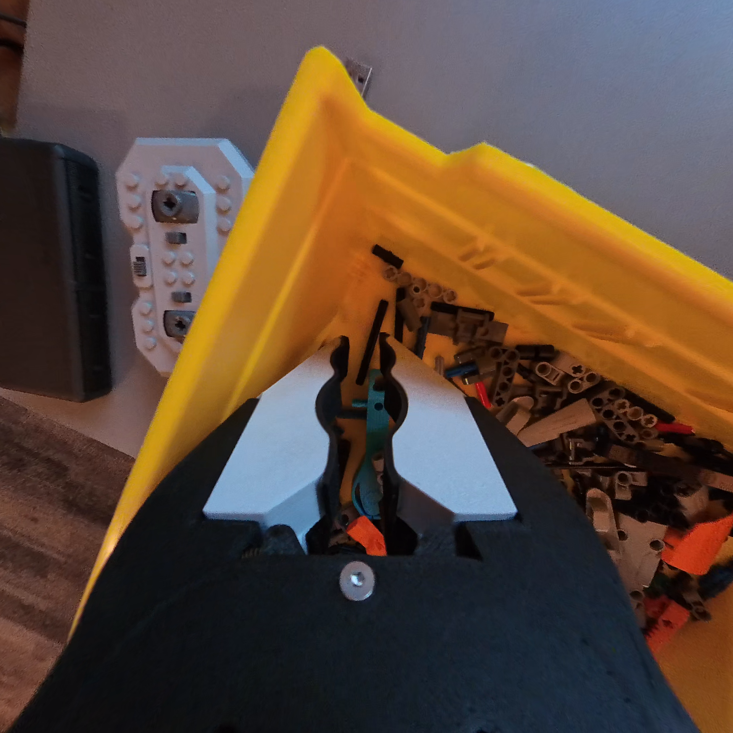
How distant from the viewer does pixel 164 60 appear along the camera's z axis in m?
0.15

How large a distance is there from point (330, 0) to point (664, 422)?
0.829 feet

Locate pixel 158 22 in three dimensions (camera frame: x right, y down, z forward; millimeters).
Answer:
(-97, -161, 144)

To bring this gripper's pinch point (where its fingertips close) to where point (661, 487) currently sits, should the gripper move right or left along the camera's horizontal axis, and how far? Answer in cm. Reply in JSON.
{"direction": "right", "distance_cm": 15.0}

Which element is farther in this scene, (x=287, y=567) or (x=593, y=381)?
(x=593, y=381)

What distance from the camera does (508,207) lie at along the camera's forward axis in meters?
0.06

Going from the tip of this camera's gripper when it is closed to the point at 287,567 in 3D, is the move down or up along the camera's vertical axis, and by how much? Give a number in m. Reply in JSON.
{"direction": "down", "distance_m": 0.048}

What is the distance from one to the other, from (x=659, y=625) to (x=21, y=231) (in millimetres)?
395

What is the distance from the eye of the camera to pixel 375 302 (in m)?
0.16

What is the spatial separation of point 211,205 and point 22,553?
1.89 m

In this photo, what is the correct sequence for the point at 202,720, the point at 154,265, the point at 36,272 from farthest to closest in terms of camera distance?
the point at 36,272
the point at 154,265
the point at 202,720

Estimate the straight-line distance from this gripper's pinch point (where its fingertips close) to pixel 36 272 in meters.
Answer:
0.17

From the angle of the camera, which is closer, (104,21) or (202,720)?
(202,720)

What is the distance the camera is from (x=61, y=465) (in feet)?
3.63

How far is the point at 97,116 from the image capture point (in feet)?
0.51

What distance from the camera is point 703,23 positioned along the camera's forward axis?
12.4 centimetres

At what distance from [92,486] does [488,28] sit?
60.75 inches

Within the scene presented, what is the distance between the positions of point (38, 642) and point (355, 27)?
2.31 metres

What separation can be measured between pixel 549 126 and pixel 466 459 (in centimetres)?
15.6

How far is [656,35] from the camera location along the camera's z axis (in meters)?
0.13

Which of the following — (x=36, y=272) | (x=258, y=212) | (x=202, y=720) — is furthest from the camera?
(x=36, y=272)

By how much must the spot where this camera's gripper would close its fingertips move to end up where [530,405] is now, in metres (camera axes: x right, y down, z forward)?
(0.085, 0.034, 0.006)

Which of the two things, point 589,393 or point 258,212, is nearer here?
point 258,212

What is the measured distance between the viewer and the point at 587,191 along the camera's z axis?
0.466 ft

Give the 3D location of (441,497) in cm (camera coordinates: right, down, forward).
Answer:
(1.6, 2.8, 6.7)

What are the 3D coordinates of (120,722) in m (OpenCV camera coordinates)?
(-0.030, 0.044, 0.038)

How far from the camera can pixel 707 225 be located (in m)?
0.14
